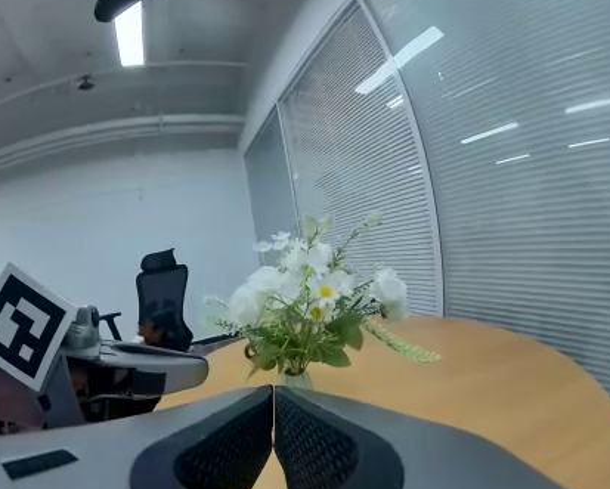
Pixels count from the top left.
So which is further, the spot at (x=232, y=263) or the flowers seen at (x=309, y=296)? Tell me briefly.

The spot at (x=232, y=263), I'd say.

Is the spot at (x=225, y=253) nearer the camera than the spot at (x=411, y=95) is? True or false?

false

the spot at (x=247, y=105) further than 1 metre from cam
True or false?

true

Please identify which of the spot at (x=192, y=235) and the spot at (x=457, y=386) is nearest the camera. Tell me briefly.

Looks like the spot at (x=457, y=386).

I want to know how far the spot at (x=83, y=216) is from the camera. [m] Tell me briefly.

Somewhere near 2.00 metres.

